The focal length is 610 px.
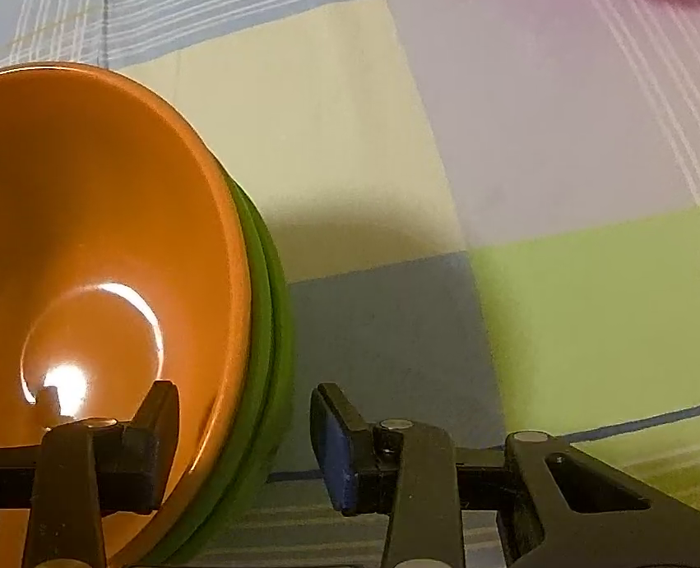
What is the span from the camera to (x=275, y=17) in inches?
11.85

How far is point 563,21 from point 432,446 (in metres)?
0.237

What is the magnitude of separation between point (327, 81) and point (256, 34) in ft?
0.184

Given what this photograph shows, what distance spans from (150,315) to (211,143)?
0.432ft

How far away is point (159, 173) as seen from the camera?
15.4 centimetres

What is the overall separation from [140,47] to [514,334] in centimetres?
25.8

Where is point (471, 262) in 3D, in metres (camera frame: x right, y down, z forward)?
(0.047, -0.008, 0.233)

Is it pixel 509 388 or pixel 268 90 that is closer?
pixel 509 388

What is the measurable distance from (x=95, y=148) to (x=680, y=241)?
0.209 m

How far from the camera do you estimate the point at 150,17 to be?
1.076 ft

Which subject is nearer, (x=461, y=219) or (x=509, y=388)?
(x=509, y=388)

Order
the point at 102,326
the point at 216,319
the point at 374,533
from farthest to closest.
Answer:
the point at 374,533
the point at 102,326
the point at 216,319

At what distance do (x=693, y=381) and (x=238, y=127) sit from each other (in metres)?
0.226

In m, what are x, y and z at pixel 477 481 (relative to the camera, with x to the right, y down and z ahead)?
(0.021, 0.031, 0.093)

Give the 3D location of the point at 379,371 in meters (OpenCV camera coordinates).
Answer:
(0.011, 0.033, 0.228)

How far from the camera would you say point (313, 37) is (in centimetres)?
28.9

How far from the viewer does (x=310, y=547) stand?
213 millimetres

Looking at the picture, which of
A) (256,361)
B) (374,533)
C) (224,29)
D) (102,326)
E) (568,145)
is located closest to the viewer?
(256,361)

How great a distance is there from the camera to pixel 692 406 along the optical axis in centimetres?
19.6

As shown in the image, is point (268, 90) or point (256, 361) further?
point (268, 90)

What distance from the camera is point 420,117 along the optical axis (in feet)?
0.852

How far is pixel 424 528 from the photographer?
0.231ft

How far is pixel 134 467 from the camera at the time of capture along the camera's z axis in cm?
9.1
